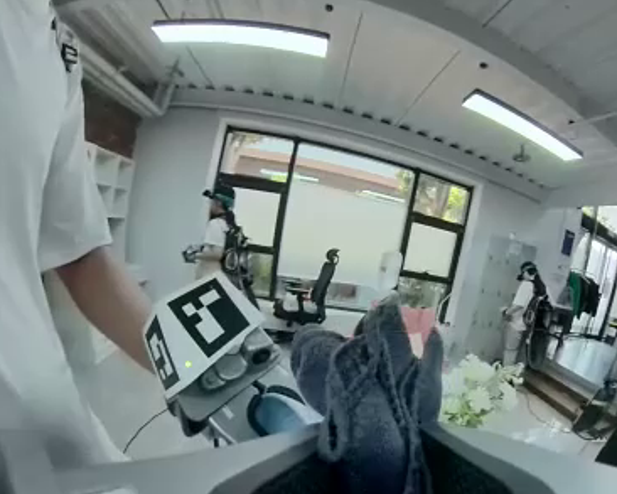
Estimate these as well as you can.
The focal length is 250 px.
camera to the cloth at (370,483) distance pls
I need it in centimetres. Maybe 6.2 centimetres.
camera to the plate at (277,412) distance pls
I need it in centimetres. Maybe 19.1 centimetres.
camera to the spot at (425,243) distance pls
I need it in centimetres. Maybe 343.4 centimetres.
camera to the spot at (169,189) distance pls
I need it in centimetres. Maybe 328.8 centimetres.
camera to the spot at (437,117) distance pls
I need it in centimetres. Maybe 258.7 centimetres.
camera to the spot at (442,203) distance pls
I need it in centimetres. Maybe 341.1 centimetres.
